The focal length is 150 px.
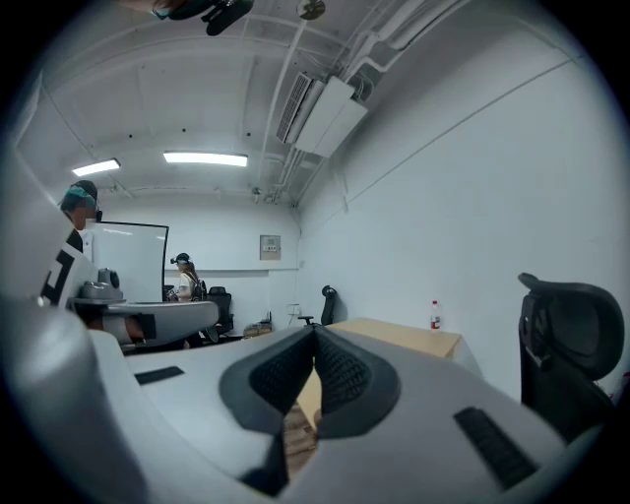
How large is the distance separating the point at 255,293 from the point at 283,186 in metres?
2.351

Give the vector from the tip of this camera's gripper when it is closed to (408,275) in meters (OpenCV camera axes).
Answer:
(0.766, 0.137, 1.005)

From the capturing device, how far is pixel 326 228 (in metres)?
2.430

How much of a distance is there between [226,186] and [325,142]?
89.05 inches

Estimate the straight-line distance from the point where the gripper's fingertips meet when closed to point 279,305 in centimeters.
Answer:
331.6

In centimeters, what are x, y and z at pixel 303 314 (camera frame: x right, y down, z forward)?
(-28.2, 138.0, 313.5)

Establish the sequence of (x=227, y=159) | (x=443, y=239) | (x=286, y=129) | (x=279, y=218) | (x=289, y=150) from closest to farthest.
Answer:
(x=443, y=239)
(x=286, y=129)
(x=227, y=159)
(x=289, y=150)
(x=279, y=218)

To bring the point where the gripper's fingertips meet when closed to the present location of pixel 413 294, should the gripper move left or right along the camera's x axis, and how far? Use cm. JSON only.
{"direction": "right", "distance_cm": 79.3}

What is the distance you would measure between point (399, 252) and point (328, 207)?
148.6cm

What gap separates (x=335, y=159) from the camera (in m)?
2.201

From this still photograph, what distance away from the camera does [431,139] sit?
0.838 metres

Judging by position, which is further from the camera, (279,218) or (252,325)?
(279,218)

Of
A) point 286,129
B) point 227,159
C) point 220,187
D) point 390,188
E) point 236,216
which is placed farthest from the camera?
point 236,216

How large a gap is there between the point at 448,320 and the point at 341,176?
2.128m

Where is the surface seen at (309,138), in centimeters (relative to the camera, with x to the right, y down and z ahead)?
(-8.8, -145.9, 162.7)

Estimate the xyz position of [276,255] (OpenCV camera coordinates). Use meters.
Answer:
(-0.904, 0.073, 3.258)

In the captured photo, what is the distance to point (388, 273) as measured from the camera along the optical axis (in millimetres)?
1300

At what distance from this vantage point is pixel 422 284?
98.6cm

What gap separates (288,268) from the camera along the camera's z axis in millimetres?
3325

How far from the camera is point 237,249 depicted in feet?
9.653

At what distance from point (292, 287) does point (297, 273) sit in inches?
14.39

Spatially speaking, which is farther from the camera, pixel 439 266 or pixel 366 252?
pixel 366 252

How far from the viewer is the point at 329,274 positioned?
7.527 ft

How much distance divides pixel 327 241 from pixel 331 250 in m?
0.192

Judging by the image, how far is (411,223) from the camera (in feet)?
3.565

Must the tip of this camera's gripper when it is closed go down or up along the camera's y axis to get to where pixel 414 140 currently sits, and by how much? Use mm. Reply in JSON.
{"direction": "up", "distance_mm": 1038}

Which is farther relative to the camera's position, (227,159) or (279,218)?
(279,218)
